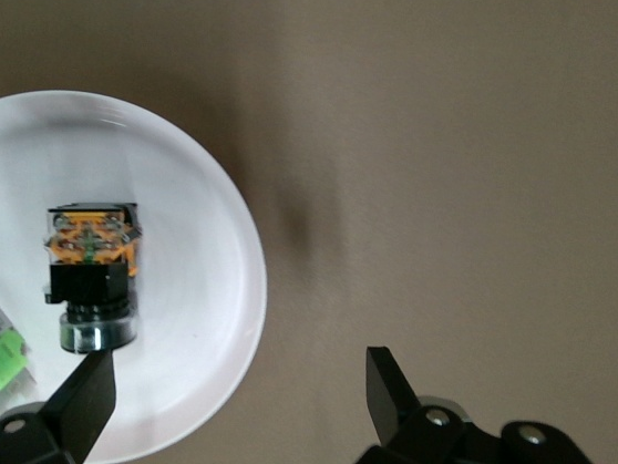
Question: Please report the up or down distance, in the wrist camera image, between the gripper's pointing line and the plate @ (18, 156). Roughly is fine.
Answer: 8cm up in the tool frame.

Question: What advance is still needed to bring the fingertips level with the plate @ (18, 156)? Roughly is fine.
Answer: About 5cm along the axis.

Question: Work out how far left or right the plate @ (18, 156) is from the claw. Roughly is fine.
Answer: 11cm to the left or so.

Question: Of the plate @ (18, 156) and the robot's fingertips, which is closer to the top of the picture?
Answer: The plate @ (18, 156) is closer to the top edge than the robot's fingertips.

